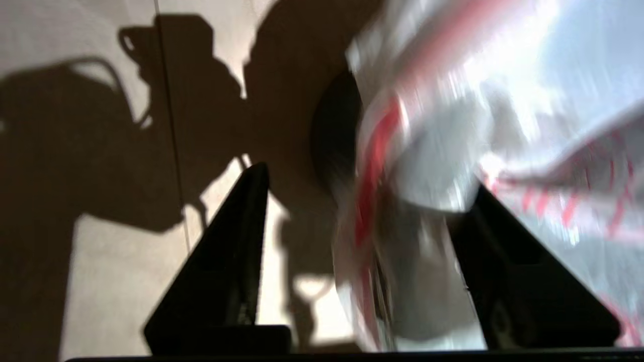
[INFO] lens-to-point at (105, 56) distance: 29 cm.
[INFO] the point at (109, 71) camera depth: 30 cm.
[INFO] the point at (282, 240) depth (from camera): 39 cm.
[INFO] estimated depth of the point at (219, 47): 32 cm.
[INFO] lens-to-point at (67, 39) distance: 28 cm.
